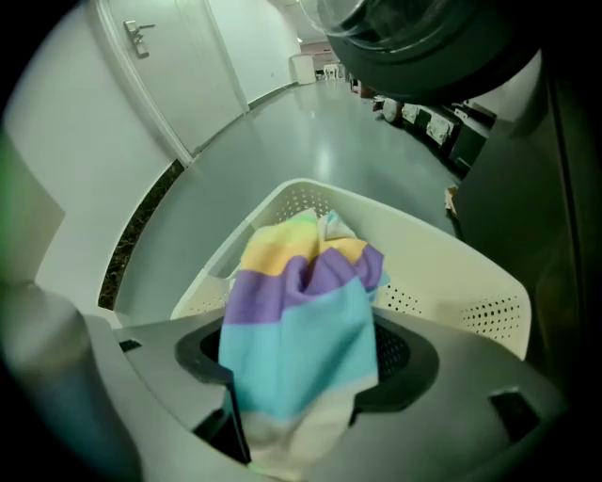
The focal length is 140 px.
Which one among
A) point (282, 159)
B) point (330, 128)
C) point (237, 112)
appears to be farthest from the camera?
point (237, 112)

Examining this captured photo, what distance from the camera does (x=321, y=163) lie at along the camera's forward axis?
44.4cm

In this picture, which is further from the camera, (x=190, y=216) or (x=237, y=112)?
(x=237, y=112)

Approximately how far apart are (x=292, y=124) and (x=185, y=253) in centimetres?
84.5

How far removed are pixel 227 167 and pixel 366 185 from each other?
58.9 cm

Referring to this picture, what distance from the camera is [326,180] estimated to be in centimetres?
39.6

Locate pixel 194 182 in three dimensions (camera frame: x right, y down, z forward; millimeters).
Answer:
(-534, -281, 578)

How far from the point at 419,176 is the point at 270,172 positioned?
1.632 ft

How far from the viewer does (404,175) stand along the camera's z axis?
362 mm

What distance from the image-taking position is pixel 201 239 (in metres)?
0.374

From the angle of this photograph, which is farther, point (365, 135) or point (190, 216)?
point (365, 135)

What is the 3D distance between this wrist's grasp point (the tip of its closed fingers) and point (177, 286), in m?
0.409

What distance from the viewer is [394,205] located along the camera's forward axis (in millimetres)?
314

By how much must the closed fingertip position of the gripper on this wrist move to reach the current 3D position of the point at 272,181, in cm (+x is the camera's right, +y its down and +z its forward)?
(-8.9, -24.1, 33.3)

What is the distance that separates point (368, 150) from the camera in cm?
45.2

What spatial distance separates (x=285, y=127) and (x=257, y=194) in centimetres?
57.1

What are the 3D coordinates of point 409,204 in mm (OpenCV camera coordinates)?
(279, -87, 309)

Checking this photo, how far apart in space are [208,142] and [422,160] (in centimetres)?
135.2

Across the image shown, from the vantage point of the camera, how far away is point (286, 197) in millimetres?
185

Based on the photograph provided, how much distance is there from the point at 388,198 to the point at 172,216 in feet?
2.596

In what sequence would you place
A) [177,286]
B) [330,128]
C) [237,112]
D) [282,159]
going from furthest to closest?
[237,112], [330,128], [282,159], [177,286]

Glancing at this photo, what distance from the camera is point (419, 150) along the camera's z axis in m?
0.423

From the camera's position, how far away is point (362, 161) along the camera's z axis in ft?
1.375

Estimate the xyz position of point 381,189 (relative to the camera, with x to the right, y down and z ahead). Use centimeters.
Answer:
(21.8, -13.4, 34.7)

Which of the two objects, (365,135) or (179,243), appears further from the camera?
(365,135)

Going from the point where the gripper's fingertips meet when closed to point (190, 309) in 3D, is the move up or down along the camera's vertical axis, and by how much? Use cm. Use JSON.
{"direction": "down", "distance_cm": 2.5}

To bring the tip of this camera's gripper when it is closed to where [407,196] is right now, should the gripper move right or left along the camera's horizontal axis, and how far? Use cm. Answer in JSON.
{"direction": "right", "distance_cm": 29.4}
